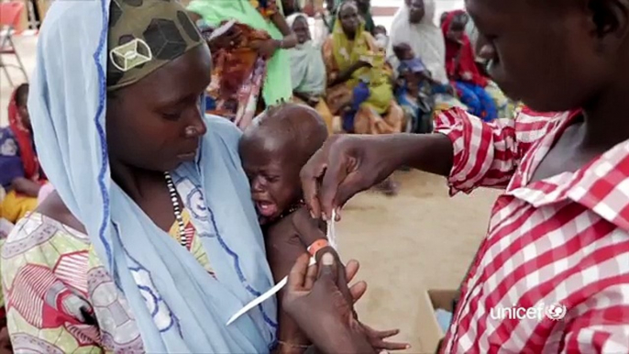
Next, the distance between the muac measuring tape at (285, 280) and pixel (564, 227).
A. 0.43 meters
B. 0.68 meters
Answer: A
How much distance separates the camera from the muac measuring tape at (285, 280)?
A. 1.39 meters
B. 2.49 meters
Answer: A
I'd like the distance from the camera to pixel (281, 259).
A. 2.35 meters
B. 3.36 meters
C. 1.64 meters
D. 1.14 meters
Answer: C
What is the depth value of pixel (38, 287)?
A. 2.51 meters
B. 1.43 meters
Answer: B
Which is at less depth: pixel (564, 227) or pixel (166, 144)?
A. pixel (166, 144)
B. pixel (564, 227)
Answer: B
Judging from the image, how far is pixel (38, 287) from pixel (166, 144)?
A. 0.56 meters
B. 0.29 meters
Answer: B
